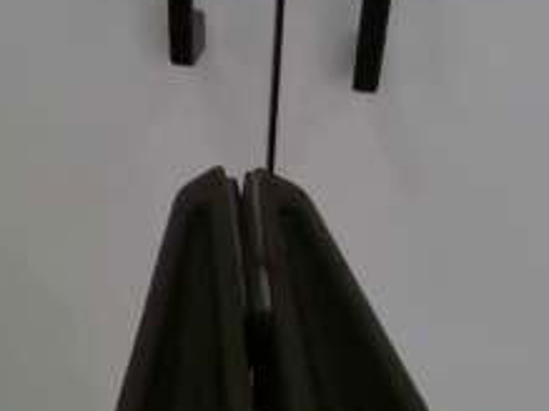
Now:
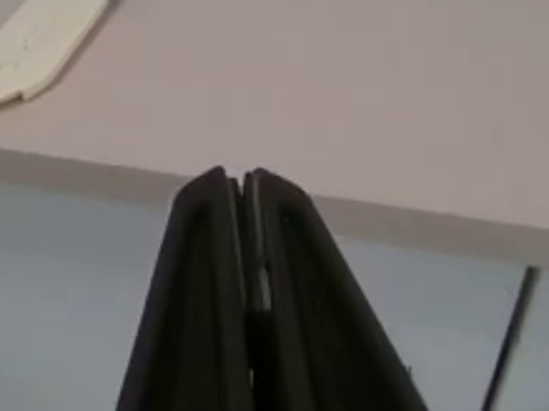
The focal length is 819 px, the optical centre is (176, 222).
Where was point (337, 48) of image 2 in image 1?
out of view
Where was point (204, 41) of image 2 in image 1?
out of view
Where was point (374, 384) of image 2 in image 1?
on the gripper
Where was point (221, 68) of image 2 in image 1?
out of view
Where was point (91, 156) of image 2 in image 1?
out of view
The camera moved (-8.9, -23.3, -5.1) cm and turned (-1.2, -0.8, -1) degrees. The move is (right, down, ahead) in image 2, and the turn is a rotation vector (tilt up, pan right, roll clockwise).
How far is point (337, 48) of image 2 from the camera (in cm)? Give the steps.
Match in image 1: out of view, so can't triangulate
Estimated depth ≈ 40.5 cm
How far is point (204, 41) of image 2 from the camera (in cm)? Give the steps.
Match in image 1: out of view, so can't triangulate
Estimated depth ≈ 41.1 cm
